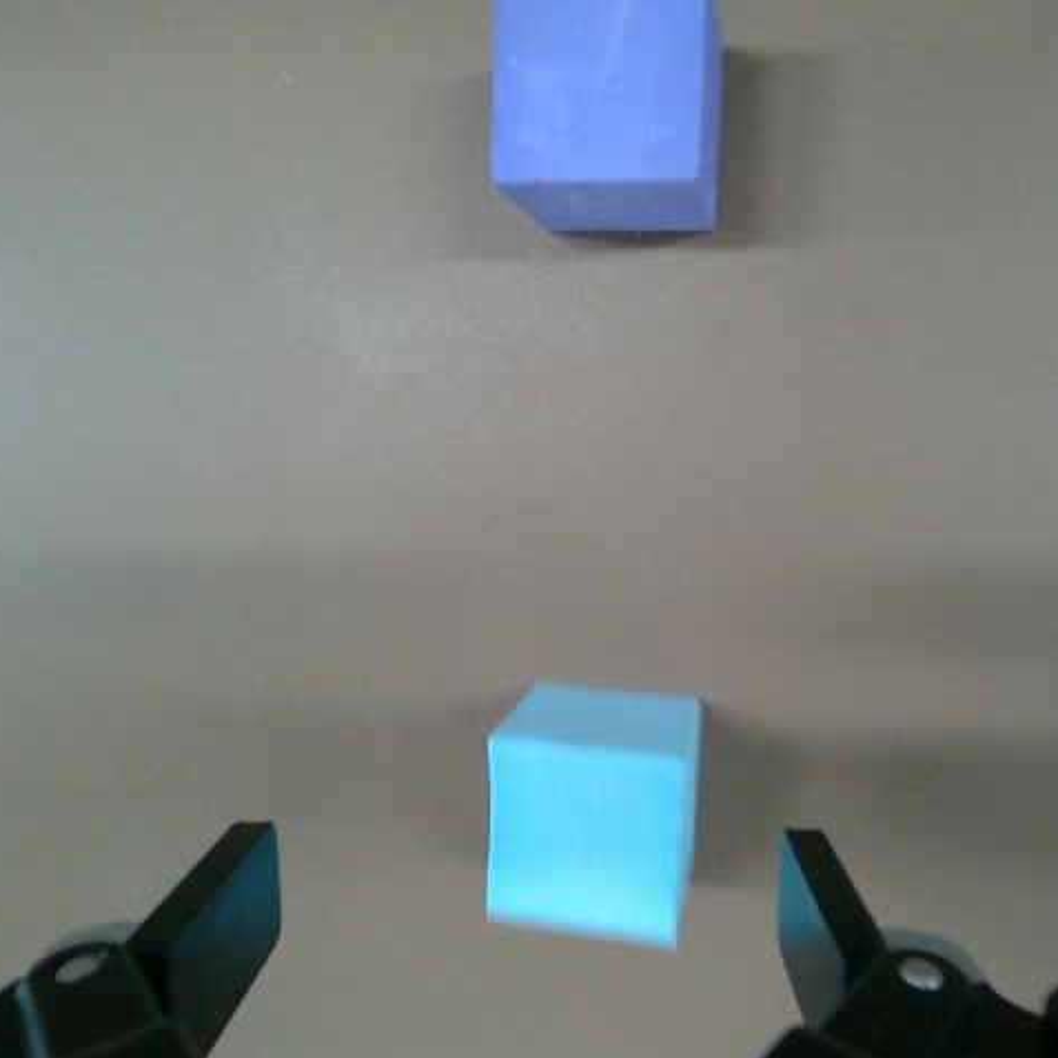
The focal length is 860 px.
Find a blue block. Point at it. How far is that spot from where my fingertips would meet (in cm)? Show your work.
Where the fingertips would meet: at (536, 848), depth: about 16.4 cm
Blue block: at (591, 766), depth: about 25.8 cm
Ahead = object depth - fingertip depth = 25.8 - 16.4 = 9.4 cm
Right of the fingertips: about 1.0 cm
Down from the fingertips: about 1.0 cm
Distance = sqrt(ahead^2 + right^2 + down^2) = sqrt(9.4^2 + 1.0^2 + 1.0^2) = 9.5 cm
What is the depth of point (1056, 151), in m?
0.27
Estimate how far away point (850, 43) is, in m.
0.28
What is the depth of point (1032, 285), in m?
0.27
